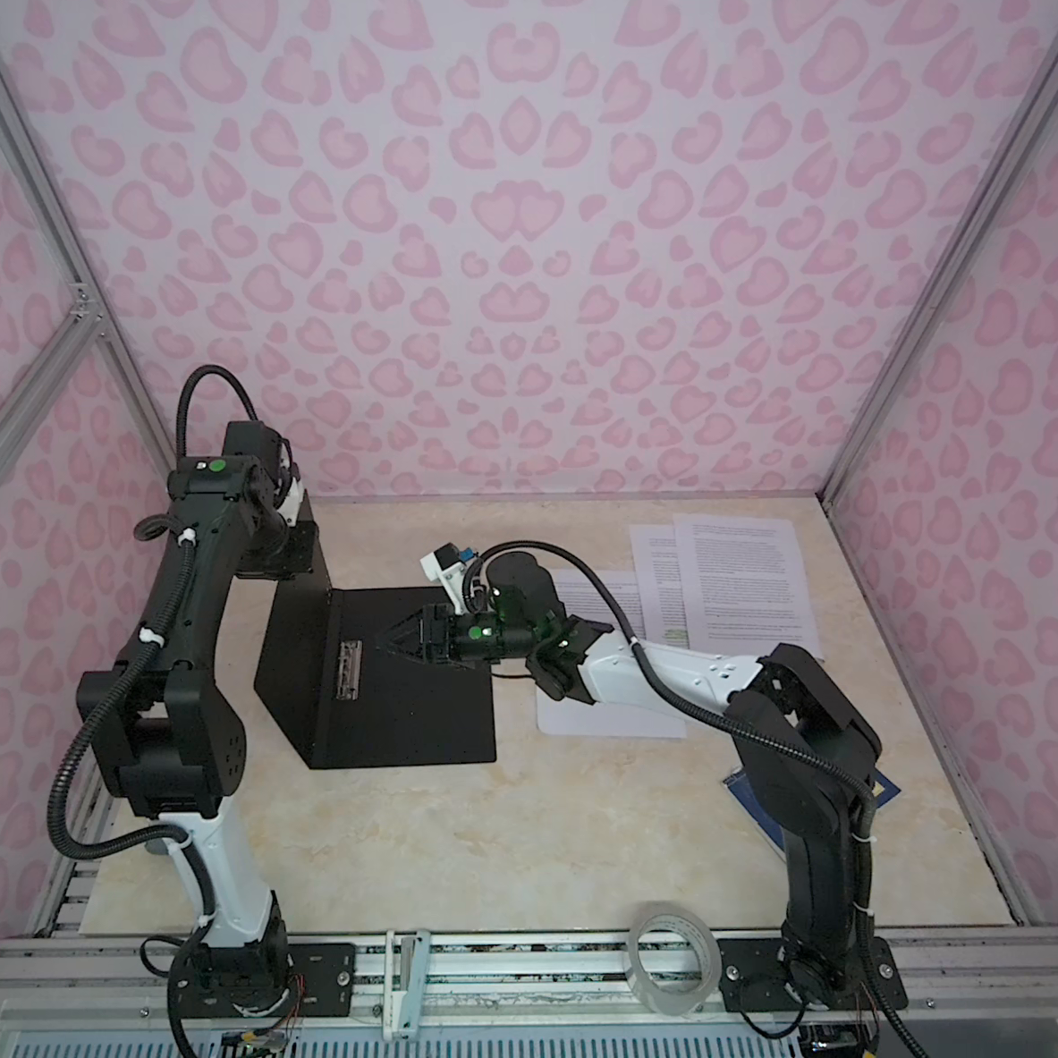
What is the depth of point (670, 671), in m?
0.59
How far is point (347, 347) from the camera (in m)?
1.03
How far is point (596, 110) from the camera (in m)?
0.81
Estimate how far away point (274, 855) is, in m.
0.84
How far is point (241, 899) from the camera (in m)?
0.61
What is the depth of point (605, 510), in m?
1.22
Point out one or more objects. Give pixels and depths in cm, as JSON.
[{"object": "clear tape roll", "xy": [664, 1002], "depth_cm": 71.6}, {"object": "aluminium base rail frame", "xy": [1034, 994], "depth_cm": 74.2}, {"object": "middle printed paper sheet", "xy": [664, 606], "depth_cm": 107.9}]
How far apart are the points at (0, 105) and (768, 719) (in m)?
1.01
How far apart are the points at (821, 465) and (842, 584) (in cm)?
24.3
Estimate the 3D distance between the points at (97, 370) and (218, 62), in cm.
44.8
